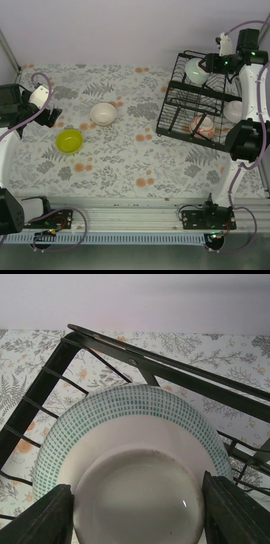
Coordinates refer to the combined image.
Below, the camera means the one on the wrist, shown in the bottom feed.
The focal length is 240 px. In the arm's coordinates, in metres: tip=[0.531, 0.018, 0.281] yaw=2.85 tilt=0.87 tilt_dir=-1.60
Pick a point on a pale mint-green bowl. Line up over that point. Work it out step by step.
Pale mint-green bowl: pixel (126, 412)
Where the gripper would land: (136, 496)
Gap right in the picture ≈ -0.003 m
Gap up in the picture ≈ 0.036 m
Picture right, in the arm's axes = (cos(yaw), sin(yaw)) = (cos(2.85), sin(2.85)) = (-0.958, 0.287)
Picture up, in the arm's axes = (-sin(yaw), cos(yaw)) = (-0.287, -0.958)
Move = gap right * picture right + gap up * picture up = -0.003 * (-0.958, 0.287) + 0.036 * (-0.287, -0.958) = (-0.007, -0.035) m
New position = tip + move = (0.531, 0.018) + (-0.007, -0.035) = (0.524, -0.017) m
Length of the move = sqrt((-0.007)^2 + (-0.035)^2) = 0.036 m
Lined up before moving (within 0.02 m)? 0.036 >= 0.02, so no
